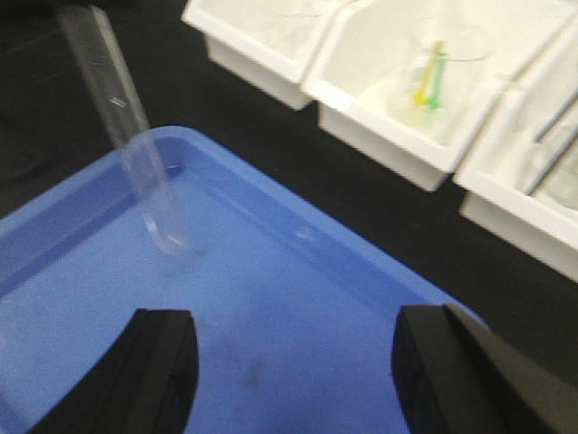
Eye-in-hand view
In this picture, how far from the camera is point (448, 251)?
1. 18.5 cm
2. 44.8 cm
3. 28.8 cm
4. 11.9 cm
2
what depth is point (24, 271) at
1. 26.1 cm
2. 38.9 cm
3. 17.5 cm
2
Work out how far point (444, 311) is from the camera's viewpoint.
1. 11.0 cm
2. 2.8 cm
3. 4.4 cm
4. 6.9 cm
1
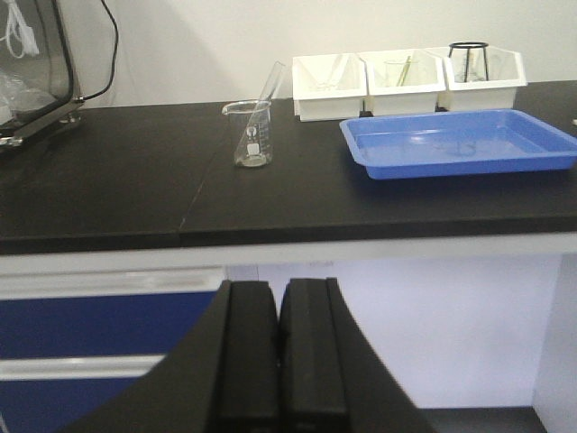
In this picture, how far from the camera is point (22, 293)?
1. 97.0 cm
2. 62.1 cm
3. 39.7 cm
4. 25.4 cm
2
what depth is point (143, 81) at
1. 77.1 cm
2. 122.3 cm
2
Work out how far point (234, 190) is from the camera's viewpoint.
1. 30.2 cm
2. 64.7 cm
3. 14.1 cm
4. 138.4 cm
2
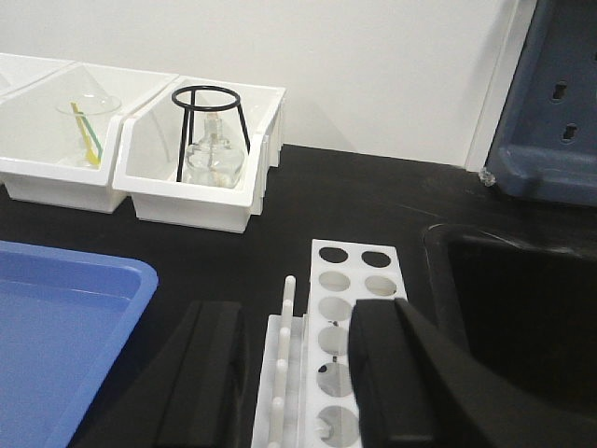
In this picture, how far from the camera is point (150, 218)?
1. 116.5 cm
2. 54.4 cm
2
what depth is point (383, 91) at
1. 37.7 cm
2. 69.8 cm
2
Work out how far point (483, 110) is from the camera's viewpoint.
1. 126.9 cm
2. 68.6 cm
2
